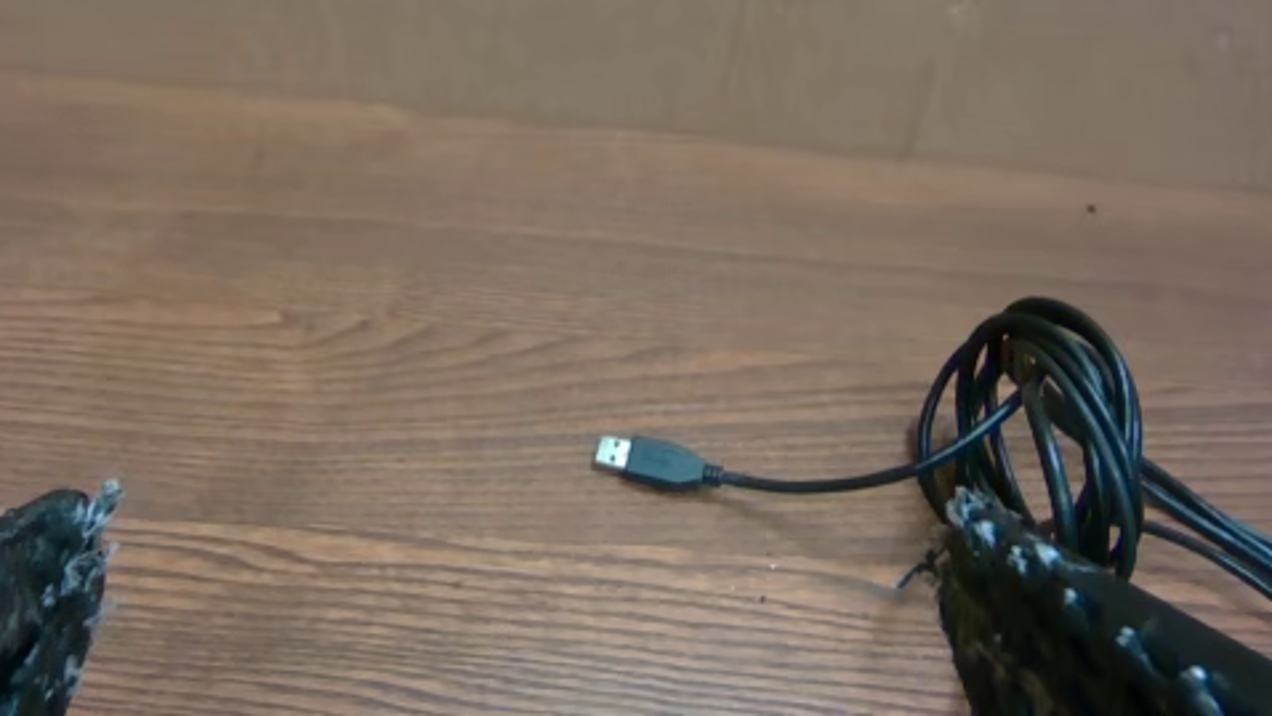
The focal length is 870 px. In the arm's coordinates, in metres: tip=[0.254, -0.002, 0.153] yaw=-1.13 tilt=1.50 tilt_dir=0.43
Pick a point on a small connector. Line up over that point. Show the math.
Small connector: at (658, 464)
Going straight down, the gripper lands: below the picture
Gap right in the picture ≈ 0.066 m
Gap up in the picture ≈ 0.176 m
Picture right, in the arm's axes = (cos(yaw), sin(yaw)) = (cos(-1.13), sin(-1.13)) = (0.427, -0.904)
Picture up, in the arm's axes = (-sin(yaw), cos(yaw)) = (0.904, 0.427)
Move = gap right × picture right + gap up × picture up = 0.066 × (0.427, -0.904) + 0.176 × (0.904, 0.427) = (0.187, 0.015) m
New position = tip + move = (0.254, -0.002) + (0.187, 0.015) = (0.441, 0.013) m
Length of the move = √(0.187² + 0.015²) = 0.188 m
Lined up before moving (within 0.02 m)? 0.188 ≥ 0.02, so no
